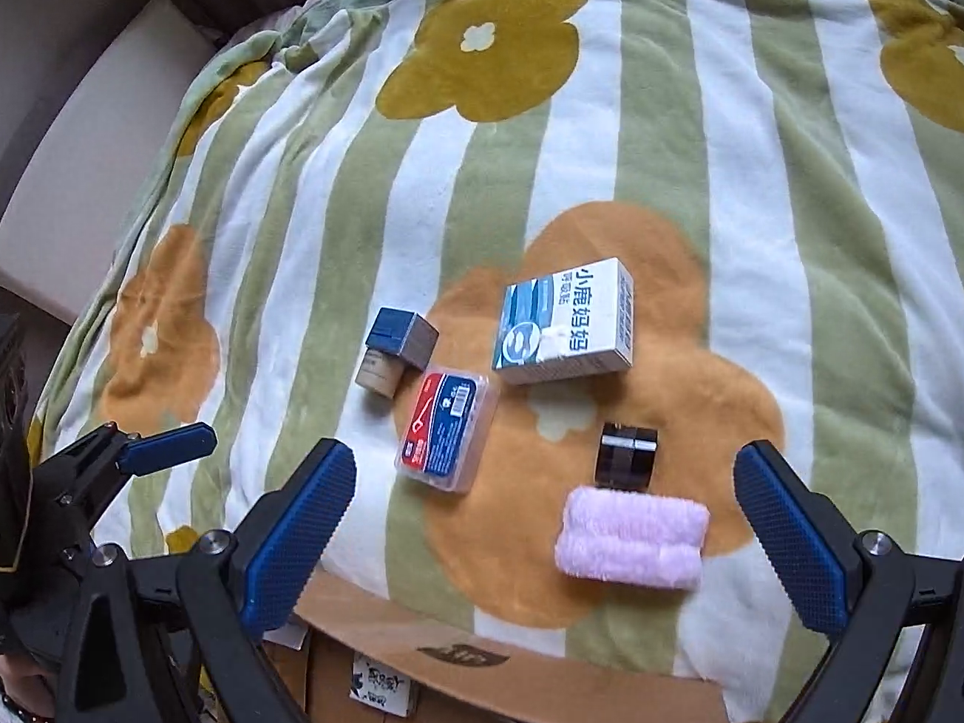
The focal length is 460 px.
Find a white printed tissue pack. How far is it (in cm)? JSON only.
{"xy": [567, 324], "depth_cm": 25.7}
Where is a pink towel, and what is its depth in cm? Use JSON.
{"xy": [620, 537], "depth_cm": 20.8}
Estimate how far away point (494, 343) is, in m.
0.302
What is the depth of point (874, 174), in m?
0.250
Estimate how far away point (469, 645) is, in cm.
20.9
